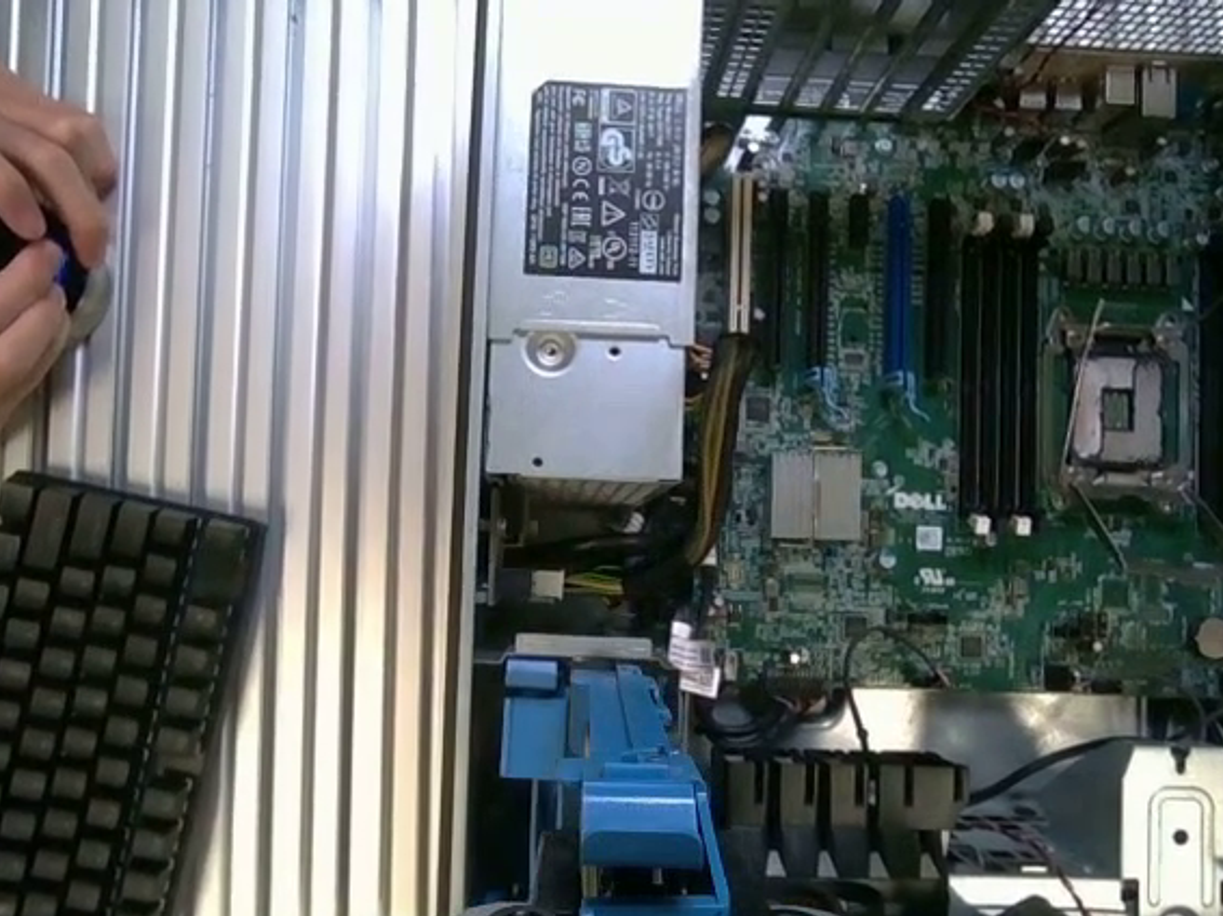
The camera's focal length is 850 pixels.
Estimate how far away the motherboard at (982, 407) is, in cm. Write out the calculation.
Physical size ≈ 28.5 cm
Endpoints: (982, 117), (982, 690)
Size in the image = 690 - 117 = 573 px
Distance from the camera = focal length × physical size / size in the image = 850 × 28.5 / 573 = 42.3 cm
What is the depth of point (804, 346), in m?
0.415
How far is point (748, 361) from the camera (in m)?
0.338
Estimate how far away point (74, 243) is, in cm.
38.3
